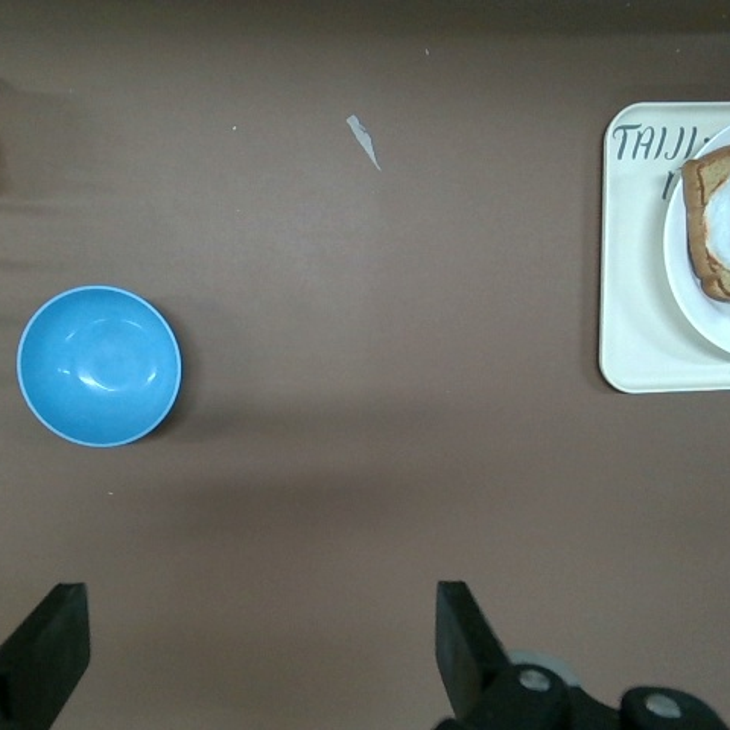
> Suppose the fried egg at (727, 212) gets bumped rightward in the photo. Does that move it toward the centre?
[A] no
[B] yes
[A]
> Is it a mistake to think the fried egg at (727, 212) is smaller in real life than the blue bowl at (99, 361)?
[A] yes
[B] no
[B]
